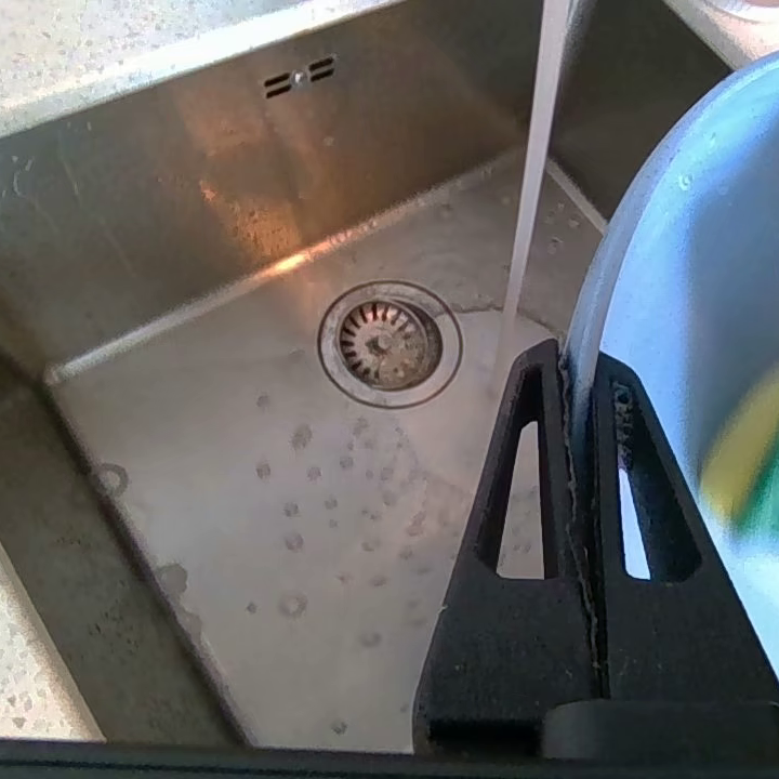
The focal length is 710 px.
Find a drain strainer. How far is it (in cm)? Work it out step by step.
Location: (387, 333)
Endpoints: (318, 344), (461, 344)
Apparent size = 461 - 318 = 143 px
True size ≈ 11.7 cm
Distance from the camera = focal length × true size / apparent size = 710 × 11.7 / 143 = 58.1 cm
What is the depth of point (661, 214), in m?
0.159
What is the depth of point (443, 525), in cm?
53.2
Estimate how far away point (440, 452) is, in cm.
55.5
